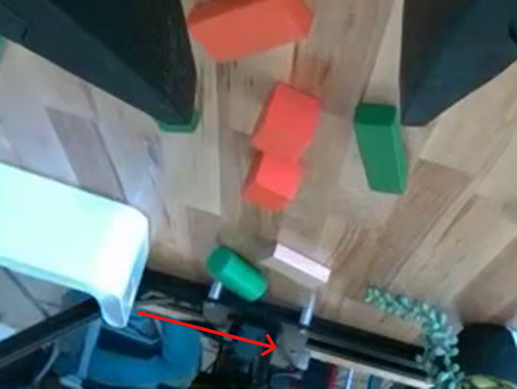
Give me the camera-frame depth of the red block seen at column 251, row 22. It's 31.5 cm away.
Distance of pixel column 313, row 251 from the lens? 57.8 cm from the camera.
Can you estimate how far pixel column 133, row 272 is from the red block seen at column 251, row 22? Approximately 36.2 cm.
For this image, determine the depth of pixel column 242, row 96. I'd say 40.0 cm.
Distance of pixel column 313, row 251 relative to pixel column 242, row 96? It comes to 21.9 cm.
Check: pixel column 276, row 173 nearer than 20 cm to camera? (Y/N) N
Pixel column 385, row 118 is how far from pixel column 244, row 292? Close to 33.3 cm.
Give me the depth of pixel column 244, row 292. Roughly 64.6 cm.
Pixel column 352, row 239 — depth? It's roughly 52.9 cm from the lens.
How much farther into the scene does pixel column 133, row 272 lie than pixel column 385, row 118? by 26.4 cm
